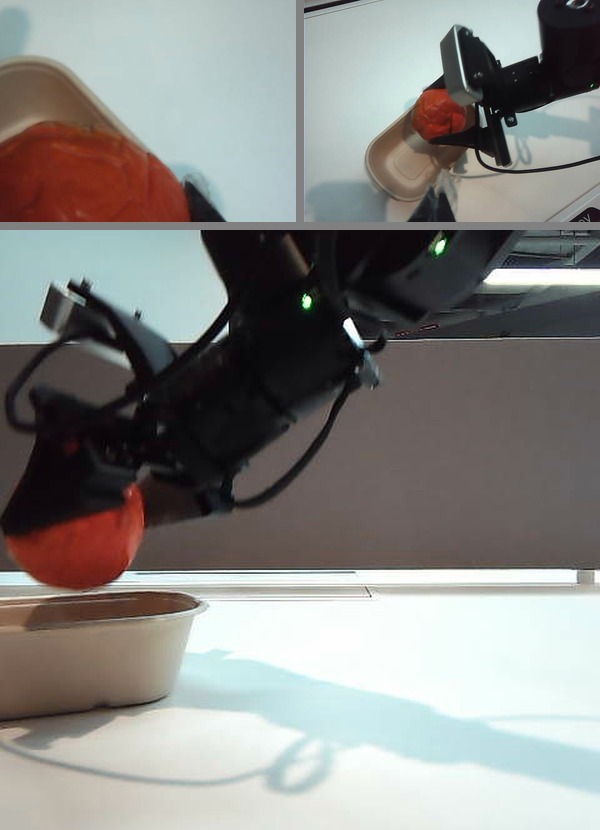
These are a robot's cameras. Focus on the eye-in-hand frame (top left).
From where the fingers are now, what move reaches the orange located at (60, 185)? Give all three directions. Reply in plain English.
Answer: Reaching the orange located at (60, 185) means the fingers travel 0.0 centimeters left, 2.6 centimeters up and 1.9 centimeters back.
